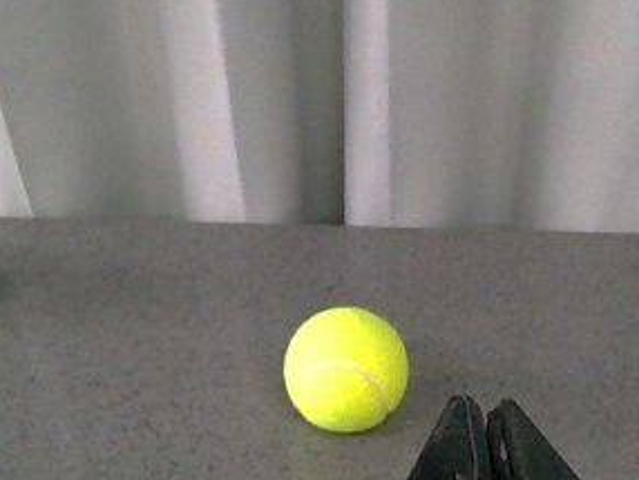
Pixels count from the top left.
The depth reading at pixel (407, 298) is 61 cm.
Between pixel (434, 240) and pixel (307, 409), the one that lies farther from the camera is pixel (434, 240).
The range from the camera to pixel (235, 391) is 53 cm.
